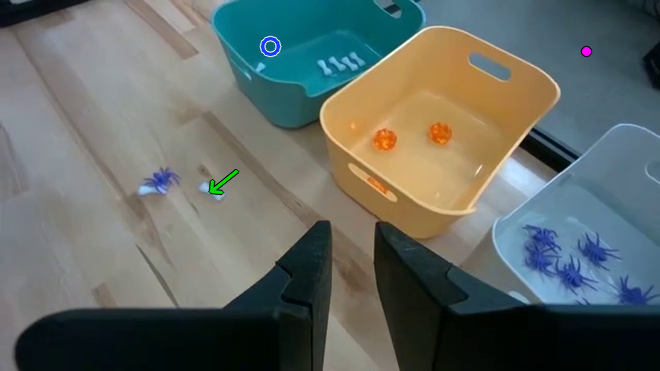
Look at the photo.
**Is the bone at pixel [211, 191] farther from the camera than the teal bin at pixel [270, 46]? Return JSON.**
{"value": false}

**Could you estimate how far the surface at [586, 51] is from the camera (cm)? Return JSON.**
{"value_cm": 189.6}

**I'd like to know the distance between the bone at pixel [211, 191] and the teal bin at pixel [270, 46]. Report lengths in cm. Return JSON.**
{"value_cm": 20.3}

